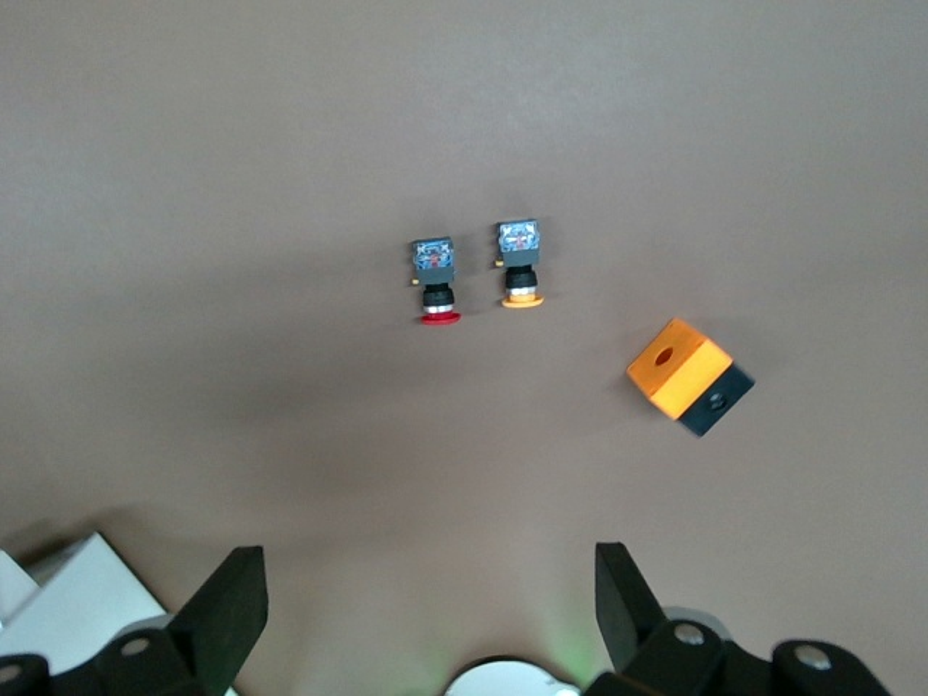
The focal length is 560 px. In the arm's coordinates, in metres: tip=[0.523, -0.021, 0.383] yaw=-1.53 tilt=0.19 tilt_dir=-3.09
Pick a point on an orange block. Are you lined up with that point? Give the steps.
Orange block: at (682, 363)
Going straight down, the gripper lands at: (450, 296)
Error right in the image ≈ 0.203 m
Error up in the image ≈ -0.055 m
Image right, in the arm's axes = (cos(yaw), sin(yaw)) = (cos(-1.53), sin(-1.53)) = (0.041, -0.999)
Image up, in the arm's axes = (-sin(yaw), cos(yaw)) = (0.999, 0.041)
Move = error right · image right + error up · image up = 0.203 · (0.041, -0.999) + (-0.055) · (0.999, 0.041) = (-0.047, -0.205) m
Goal = tip + move = (0.523, -0.021) + (-0.047, -0.205) = (0.476, -0.226) m
Distance to move = √((-0.047)² + (-0.205)²) = 0.210 m
Lined up (within 0.02 m)? 0.210 ≥ 0.02, so no
